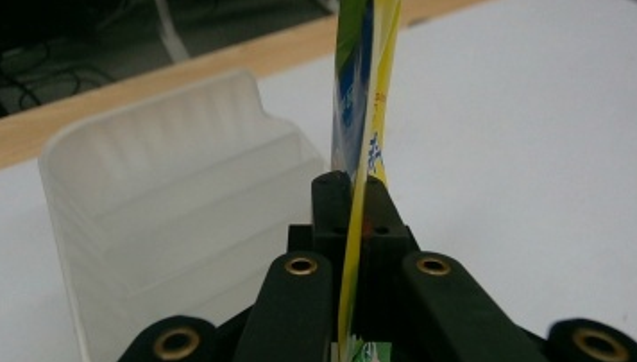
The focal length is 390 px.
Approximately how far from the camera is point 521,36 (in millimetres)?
438

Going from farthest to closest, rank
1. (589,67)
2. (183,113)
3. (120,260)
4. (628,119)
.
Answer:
(589,67), (628,119), (183,113), (120,260)

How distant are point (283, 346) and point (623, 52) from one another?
519 millimetres

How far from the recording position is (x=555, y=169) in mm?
315

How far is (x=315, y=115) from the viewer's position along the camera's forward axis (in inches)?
13.67

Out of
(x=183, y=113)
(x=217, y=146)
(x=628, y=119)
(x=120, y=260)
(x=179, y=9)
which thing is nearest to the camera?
(x=120, y=260)

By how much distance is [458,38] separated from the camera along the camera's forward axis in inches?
17.02

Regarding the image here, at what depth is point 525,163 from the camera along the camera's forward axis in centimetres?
31.7

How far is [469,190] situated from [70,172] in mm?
265

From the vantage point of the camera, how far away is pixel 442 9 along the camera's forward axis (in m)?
0.502

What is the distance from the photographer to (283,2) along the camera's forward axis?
69.59 inches

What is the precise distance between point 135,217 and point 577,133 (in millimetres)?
355

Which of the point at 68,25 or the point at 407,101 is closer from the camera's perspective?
the point at 407,101

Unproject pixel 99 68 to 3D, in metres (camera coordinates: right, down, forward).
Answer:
(-0.831, -0.424, 1.440)

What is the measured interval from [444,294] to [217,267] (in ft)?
0.548

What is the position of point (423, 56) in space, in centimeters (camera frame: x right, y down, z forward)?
(10.9, -13.0, 41.0)

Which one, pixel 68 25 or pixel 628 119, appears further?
pixel 68 25

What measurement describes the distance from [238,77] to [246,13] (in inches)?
64.31

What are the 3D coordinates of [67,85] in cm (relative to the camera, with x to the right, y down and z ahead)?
(-91.6, -34.9, 137.9)

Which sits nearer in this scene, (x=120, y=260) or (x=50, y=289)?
(x=120, y=260)

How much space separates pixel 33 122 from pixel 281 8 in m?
1.557

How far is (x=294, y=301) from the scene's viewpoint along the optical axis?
0.063 meters

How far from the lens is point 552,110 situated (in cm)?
35.9
